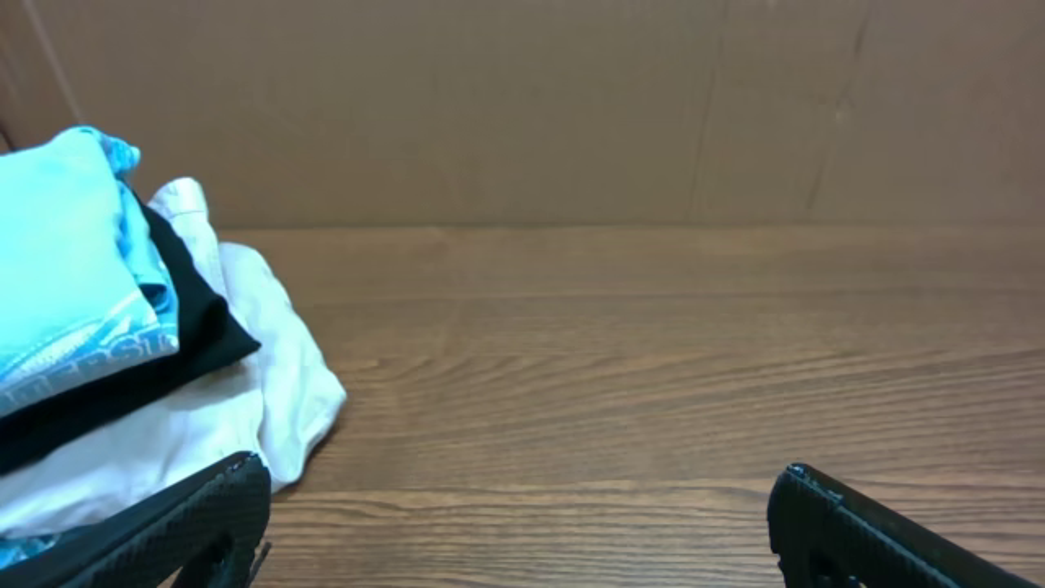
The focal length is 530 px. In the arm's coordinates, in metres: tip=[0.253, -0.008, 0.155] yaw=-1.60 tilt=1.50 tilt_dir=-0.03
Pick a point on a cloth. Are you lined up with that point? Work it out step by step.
Cloth: pixel (88, 299)
Going straight down, the gripper lands: below the picture
Error right in the picture ≈ -0.184 m
Error up in the picture ≈ 0.125 m
Picture right, in the arm's axes = (cos(yaw), sin(yaw)) = (cos(-1.60), sin(-1.60)) = (-0.029, -1.000)
Picture up, in the arm's axes = (-sin(yaw), cos(yaw)) = (1.000, -0.029)
Move = error right · picture right + error up · picture up = -0.184 · (-0.029, -1.000) + 0.125 · (1.000, -0.029) = (0.130, 0.180) m
Target = tip + move = (0.253, -0.008) + (0.130, 0.180) = (0.383, 0.172) m
Length of the move = √(0.130² + 0.180²) = 0.222 m
Lined up (within 0.02 m)? 0.222 ≥ 0.02, so no
